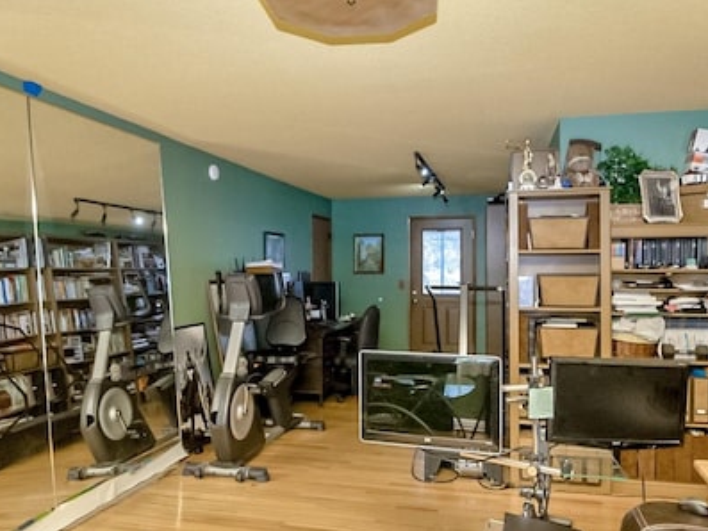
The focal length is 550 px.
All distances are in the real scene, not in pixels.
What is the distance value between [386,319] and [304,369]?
2330 millimetres

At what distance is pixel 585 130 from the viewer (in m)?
3.62

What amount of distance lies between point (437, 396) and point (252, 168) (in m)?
3.50

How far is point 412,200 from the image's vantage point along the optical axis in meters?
7.63

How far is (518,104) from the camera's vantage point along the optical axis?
3297 millimetres

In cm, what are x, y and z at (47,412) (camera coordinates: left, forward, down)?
(168, 298, 80)

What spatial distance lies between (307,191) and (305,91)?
383 cm

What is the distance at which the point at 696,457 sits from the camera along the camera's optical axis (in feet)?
10.8

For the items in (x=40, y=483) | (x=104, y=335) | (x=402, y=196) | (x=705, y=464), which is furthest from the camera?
(x=402, y=196)

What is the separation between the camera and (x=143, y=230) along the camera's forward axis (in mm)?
3720

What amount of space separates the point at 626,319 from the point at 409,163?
2419 millimetres

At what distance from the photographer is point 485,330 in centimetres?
719

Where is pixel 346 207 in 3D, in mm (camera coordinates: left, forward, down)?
(103, 7815, -835)

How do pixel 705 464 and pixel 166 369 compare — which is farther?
pixel 166 369

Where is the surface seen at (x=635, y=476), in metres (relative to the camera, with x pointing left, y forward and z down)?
(-1.73, 3.36, 1.29)

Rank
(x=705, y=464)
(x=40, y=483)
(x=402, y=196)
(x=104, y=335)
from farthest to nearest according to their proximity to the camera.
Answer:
(x=402, y=196)
(x=104, y=335)
(x=40, y=483)
(x=705, y=464)

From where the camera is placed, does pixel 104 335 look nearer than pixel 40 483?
No

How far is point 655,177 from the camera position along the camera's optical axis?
3340mm

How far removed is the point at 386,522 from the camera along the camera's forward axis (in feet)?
9.55

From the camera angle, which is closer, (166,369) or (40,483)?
(40,483)

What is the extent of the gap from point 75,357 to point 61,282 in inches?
17.8

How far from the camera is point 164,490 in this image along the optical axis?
3.38 m

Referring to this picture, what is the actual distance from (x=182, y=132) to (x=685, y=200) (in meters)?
3.34
